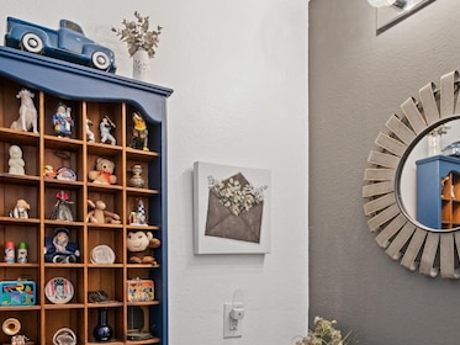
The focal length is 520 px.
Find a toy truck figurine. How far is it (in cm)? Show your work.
Location: (59, 43)
Edges: (8, 28), (114, 59)
Apparent size = √((114 - 8)² + (59 - 28)²) = 110 px
Actual size ≈ 30.1 cm
Distance = focal length · actual size / apparent size = 520 · 30.1 / 110 = 142.3 cm
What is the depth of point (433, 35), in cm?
155.6
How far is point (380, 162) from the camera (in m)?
1.679
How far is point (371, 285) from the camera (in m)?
1.732
